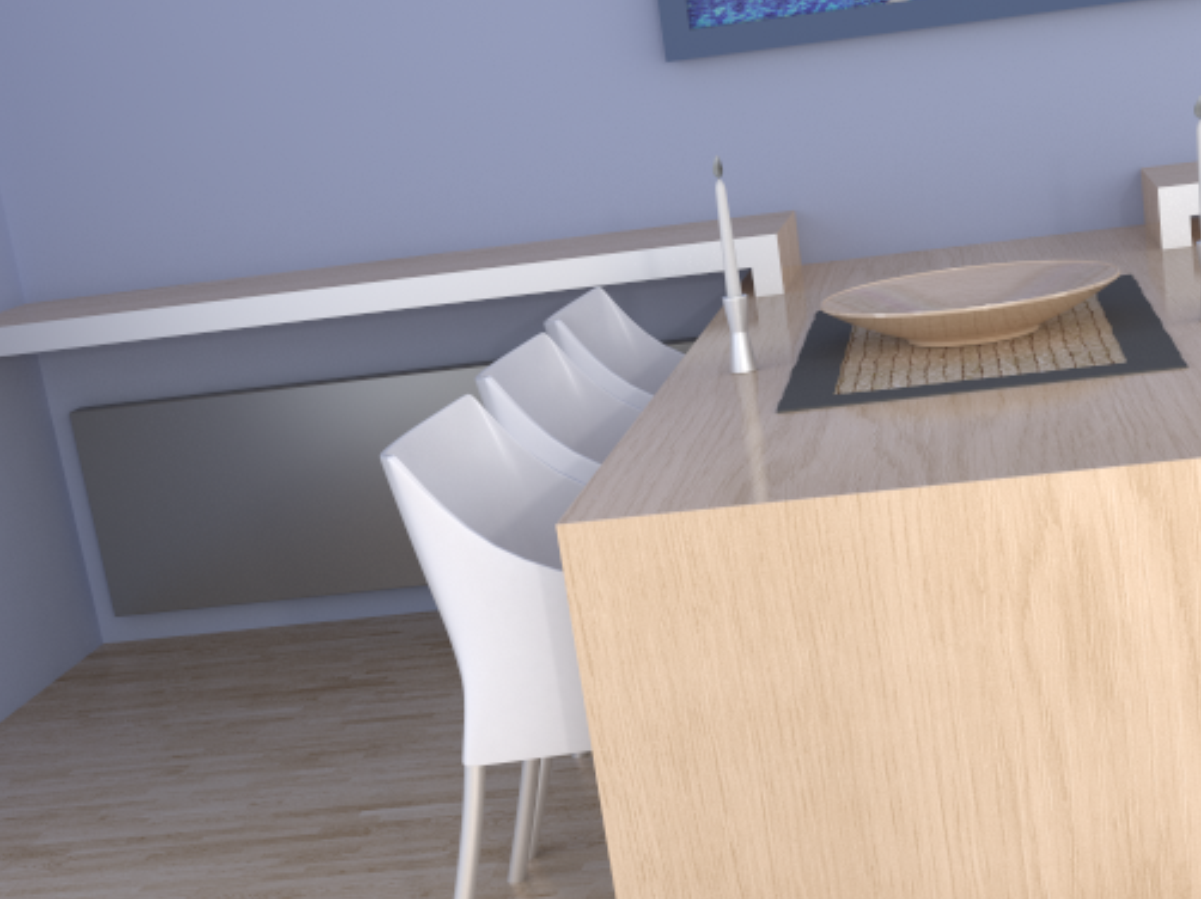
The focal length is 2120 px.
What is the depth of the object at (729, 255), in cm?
343.0
